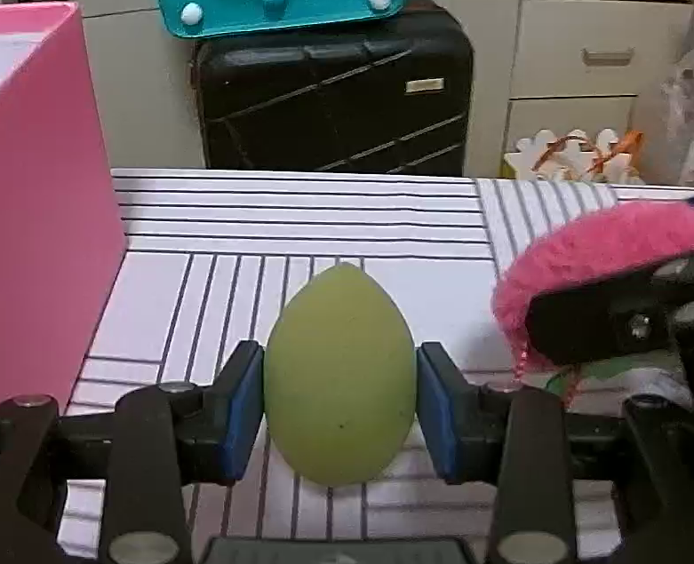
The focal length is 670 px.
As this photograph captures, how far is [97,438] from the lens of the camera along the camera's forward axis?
9.1 cm

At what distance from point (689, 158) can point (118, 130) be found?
3.031ft

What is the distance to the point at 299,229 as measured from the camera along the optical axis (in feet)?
0.916

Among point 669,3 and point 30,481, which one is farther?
point 669,3

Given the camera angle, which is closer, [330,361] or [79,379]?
[330,361]

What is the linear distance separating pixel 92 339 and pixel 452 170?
0.695 m

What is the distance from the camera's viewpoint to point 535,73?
1022 mm

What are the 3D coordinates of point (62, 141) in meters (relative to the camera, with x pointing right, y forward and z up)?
(-0.090, 0.194, 0.043)

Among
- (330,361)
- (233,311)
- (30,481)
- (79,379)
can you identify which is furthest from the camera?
(233,311)

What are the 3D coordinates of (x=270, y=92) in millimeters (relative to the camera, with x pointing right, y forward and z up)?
(-89, 747, 219)

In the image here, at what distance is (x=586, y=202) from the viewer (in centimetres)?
29.7

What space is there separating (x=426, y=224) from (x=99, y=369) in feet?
0.484

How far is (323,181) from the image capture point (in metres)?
0.305

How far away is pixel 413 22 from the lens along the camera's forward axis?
2.519 feet

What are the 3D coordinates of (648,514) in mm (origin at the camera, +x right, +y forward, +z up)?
(37, 72, -29)

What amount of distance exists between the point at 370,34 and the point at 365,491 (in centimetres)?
65.8

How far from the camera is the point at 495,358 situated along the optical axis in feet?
0.749

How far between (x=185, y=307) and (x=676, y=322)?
0.188 metres

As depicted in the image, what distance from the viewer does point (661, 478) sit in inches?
2.85

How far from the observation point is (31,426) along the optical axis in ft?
0.281

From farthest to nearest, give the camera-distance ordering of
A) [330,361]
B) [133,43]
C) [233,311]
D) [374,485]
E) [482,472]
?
[133,43]
[233,311]
[374,485]
[330,361]
[482,472]

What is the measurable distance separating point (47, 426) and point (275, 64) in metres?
0.696

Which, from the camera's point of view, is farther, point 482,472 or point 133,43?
point 133,43
